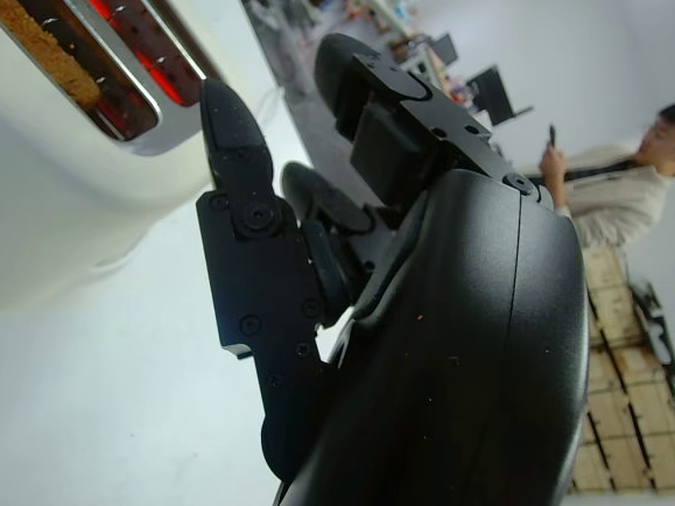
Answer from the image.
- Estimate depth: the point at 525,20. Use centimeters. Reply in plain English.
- Seen from the camera, the point at 525,20 lies at a depth of 298.5cm.
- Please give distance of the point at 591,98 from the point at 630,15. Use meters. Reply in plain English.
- Measured point to point, the point at 591,98 and the point at 630,15 are 0.684m apart.
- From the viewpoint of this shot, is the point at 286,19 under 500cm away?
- yes
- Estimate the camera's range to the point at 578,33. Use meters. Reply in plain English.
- Relative to the camera, the point at 578,33 sits at a depth of 2.882m.
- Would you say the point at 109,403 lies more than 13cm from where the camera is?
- yes
